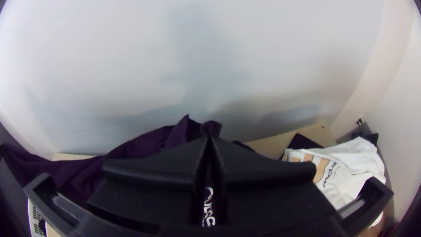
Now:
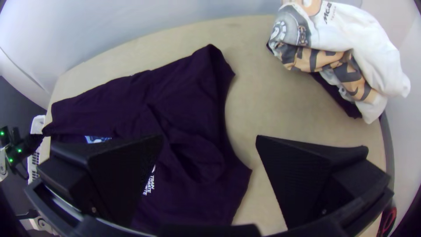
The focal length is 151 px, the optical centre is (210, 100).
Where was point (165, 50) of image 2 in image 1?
hidden
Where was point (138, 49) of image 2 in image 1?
hidden
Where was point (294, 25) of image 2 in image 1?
hidden
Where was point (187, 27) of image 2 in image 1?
hidden
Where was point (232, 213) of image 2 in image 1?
out of view
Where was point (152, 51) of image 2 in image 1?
hidden
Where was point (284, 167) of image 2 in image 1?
on the gripper
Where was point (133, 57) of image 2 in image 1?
hidden
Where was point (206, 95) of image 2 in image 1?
out of view
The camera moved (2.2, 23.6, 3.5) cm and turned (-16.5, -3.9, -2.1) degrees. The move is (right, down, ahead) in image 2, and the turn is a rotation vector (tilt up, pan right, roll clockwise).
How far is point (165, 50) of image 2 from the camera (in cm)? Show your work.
Match in image 1: hidden, so can't triangulate
Depth by eye ≈ 34.8 cm
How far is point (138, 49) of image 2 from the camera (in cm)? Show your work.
Match in image 1: hidden, so can't triangulate
Depth by eye ≈ 37.8 cm
